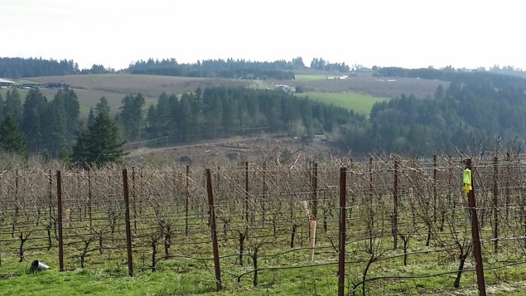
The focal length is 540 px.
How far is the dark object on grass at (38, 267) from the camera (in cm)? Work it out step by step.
Edge pixels: (29, 269), (49, 266)
Physical span parallel to the image plane: about 35.6 cm
Apparent span = sqrt((49 - 29)^2 + (269 - 266)^2) = 20 px
Distance = focal length * physical span / apparent span = 540 * 35.6 / 20 = 961.2 cm
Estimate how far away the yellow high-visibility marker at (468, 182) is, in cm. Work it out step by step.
Edge pixels: (466, 168), (467, 193)
Physical span parallel to the image plane: about 24.7 cm
Apparent span = sqrt((467 - 466)^2 + (193 - 168)^2) = 25 px
Distance = focal length * physical span / apparent span = 540 * 24.7 / 25 = 533.5 cm
